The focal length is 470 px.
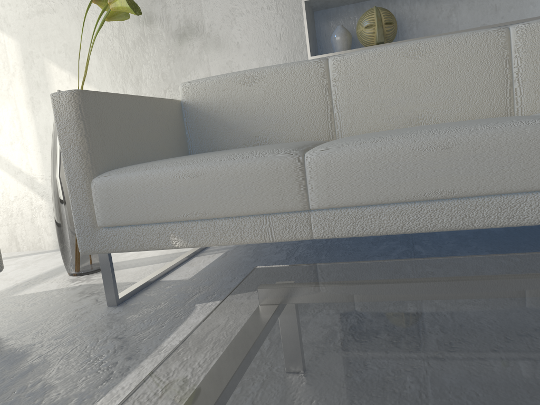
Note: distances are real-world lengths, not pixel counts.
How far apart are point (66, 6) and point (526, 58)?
186 centimetres

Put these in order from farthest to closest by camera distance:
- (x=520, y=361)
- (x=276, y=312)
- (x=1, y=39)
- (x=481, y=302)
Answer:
(x=1, y=39), (x=276, y=312), (x=481, y=302), (x=520, y=361)

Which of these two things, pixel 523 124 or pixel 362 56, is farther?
pixel 362 56

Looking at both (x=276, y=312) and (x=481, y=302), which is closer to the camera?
(x=481, y=302)

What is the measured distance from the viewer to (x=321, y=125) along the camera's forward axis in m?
1.64

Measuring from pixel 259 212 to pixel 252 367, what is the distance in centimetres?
68

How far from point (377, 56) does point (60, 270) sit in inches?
55.9

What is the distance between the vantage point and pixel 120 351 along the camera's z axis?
98 cm

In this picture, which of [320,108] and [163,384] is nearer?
[163,384]

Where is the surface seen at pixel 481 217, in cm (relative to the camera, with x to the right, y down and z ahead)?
(45, 3, 99)

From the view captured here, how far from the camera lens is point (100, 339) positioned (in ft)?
3.49

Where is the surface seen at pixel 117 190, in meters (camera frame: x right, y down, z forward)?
(-0.39, -0.03, 1.19)

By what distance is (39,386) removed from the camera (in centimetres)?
87

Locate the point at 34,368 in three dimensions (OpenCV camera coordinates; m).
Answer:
(-0.48, 0.34, 0.95)

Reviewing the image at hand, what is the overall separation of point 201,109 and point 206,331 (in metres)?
1.31

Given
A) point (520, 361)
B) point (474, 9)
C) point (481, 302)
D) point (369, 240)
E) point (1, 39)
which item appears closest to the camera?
point (520, 361)

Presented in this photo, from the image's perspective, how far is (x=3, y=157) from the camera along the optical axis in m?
2.30

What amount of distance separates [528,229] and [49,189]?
2.05m

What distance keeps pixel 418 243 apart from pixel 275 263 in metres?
0.47

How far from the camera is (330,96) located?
1.62 m

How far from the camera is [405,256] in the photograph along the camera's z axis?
1.41 m

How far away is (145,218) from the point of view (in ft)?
3.89

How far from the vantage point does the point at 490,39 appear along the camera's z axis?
1.46 meters
